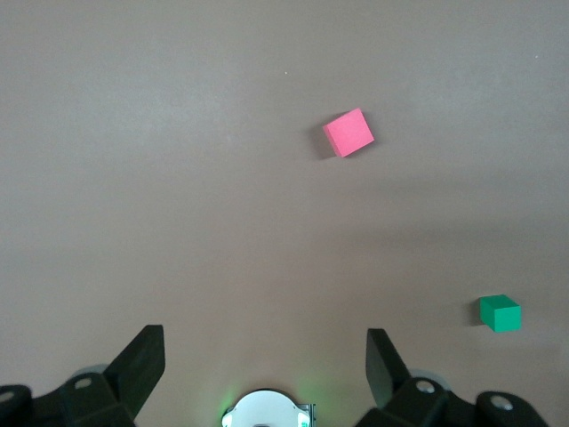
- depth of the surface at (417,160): 62.8 cm
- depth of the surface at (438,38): 58.0 cm
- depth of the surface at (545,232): 65.9 cm
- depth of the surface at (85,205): 64.4 cm
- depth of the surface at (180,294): 68.4 cm
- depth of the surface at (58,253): 66.5 cm
